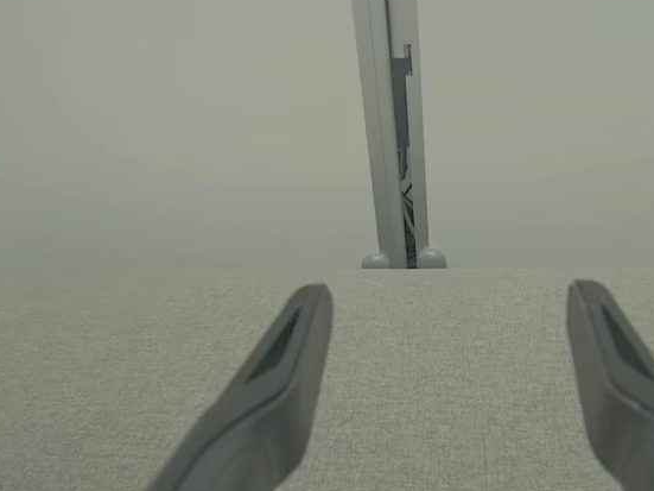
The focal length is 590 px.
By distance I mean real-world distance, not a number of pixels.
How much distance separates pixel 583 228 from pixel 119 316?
54.3cm

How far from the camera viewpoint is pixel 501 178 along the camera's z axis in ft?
2.320

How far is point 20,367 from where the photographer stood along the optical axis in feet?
1.270

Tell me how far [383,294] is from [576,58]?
15.80 inches

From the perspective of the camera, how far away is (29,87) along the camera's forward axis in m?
0.789

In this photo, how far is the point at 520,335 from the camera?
0.351m

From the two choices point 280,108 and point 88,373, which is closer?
point 88,373

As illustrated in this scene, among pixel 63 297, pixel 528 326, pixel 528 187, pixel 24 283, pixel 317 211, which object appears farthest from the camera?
pixel 317 211

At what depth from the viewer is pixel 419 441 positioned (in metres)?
0.278

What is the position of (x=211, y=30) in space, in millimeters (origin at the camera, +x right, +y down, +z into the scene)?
(-130, -247, 708)

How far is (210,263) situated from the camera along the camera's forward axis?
0.839m

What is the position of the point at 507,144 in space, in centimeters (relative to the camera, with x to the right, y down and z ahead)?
(21.7, -12.4, 68.7)

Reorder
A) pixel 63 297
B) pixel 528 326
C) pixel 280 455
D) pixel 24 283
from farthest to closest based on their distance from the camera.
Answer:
pixel 24 283, pixel 63 297, pixel 528 326, pixel 280 455

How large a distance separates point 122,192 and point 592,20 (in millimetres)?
619

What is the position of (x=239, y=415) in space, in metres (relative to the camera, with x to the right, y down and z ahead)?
(-0.011, 0.022, 0.080)

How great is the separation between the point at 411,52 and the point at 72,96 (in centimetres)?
41.8

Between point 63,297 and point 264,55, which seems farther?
point 264,55

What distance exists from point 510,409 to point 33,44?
721 millimetres

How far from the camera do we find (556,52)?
63.0 cm

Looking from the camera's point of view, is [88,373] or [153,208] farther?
[153,208]

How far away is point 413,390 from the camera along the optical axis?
31.4 cm

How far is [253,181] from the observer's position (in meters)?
0.775

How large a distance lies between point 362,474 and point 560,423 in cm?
10.0
